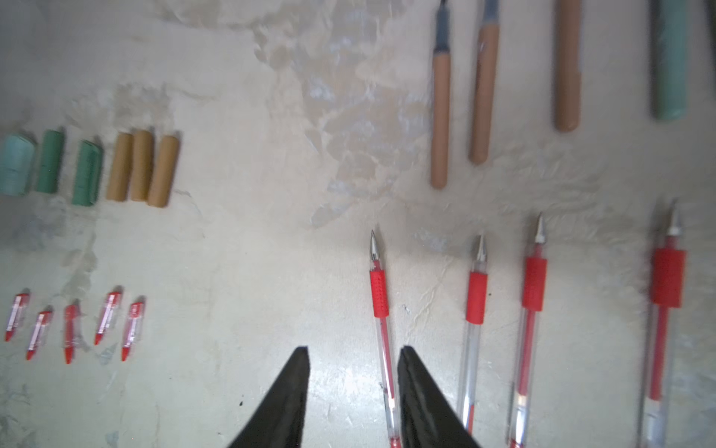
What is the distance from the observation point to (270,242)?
20.0cm

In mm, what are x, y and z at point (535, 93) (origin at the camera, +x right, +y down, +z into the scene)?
(116, -76, 161)

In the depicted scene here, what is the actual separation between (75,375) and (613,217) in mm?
455

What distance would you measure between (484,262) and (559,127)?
0.090m

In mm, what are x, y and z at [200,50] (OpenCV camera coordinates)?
(-135, -140, 222)

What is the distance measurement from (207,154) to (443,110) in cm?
19.2

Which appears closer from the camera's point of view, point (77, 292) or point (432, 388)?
point (432, 388)

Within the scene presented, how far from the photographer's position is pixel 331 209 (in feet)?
0.621

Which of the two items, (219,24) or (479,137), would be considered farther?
(219,24)

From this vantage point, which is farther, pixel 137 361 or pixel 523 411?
pixel 137 361

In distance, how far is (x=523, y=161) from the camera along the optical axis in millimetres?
161

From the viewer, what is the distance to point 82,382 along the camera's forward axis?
24.0 cm

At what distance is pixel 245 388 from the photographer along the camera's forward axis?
7.86 inches

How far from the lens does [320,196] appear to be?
192mm

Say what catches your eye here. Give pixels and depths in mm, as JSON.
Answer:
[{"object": "red pens", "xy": [476, 310], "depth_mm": 158}]

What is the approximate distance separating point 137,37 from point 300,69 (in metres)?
0.176

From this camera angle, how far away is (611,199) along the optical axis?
15.0 cm

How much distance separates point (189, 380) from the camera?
0.212 m
